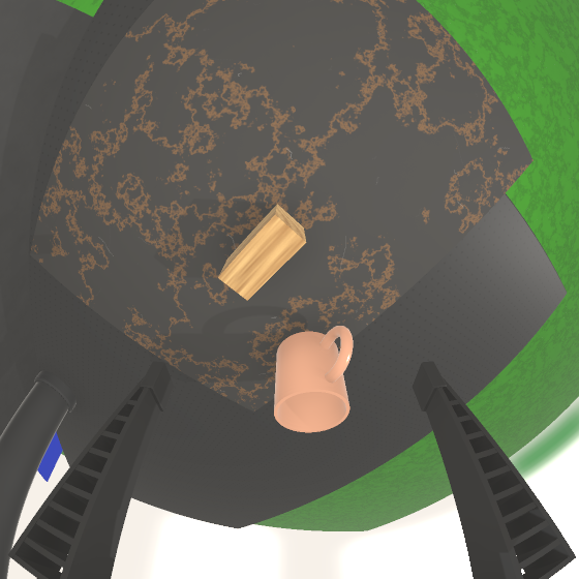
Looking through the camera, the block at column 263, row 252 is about 19 cm away.
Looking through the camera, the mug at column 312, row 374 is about 22 cm away.
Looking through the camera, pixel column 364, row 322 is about 27 cm away.
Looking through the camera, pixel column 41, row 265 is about 23 cm away.
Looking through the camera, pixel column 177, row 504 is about 61 cm away.
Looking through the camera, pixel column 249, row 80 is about 16 cm away.
